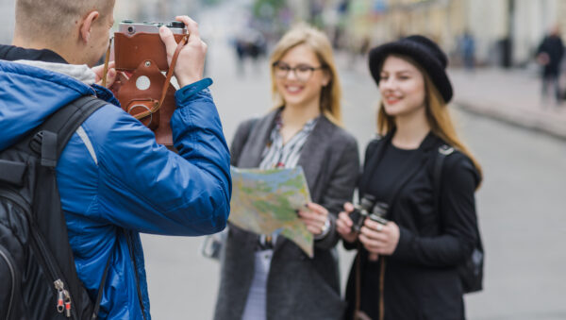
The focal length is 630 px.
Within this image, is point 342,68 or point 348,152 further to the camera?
point 342,68

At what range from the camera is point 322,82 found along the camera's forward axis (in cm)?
304

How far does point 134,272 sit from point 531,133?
12996mm

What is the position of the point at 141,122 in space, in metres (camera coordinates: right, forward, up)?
(-0.35, 1.58, 0.09)

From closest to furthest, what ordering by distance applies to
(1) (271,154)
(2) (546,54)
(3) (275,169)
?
(3) (275,169) → (1) (271,154) → (2) (546,54)

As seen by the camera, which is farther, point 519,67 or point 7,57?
point 519,67

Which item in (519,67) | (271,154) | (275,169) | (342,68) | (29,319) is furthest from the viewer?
(342,68)

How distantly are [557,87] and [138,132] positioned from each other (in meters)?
16.2

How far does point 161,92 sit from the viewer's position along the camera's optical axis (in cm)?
167

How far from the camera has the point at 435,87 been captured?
8.61 ft

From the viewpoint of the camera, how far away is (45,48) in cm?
151

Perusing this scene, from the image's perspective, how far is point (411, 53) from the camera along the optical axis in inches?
99.8

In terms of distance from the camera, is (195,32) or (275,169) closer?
(195,32)

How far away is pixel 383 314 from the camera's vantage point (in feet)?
8.29

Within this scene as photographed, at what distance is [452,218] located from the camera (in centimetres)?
244

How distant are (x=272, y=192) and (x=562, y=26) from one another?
73.4 ft

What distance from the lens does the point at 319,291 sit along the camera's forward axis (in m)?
2.72

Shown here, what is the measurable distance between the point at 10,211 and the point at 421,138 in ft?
5.73

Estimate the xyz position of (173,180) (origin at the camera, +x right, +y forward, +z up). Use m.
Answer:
(-0.25, 1.46, -0.05)

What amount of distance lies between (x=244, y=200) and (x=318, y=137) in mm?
479

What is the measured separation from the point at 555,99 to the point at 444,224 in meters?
16.3

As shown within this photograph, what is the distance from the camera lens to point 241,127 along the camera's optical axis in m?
3.06

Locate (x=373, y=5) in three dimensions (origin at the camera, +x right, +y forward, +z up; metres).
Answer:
(7.09, 49.97, 12.18)
